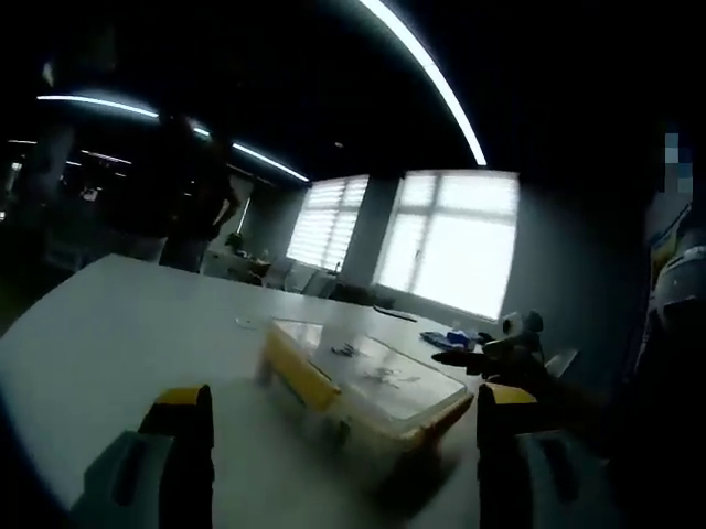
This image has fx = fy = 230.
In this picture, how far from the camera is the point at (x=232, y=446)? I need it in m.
0.15 meters
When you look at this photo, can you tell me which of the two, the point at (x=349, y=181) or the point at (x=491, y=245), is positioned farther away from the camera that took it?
The point at (x=349, y=181)
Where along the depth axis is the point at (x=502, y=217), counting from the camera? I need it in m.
2.19 meters
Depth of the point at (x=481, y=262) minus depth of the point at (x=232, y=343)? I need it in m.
1.94 meters
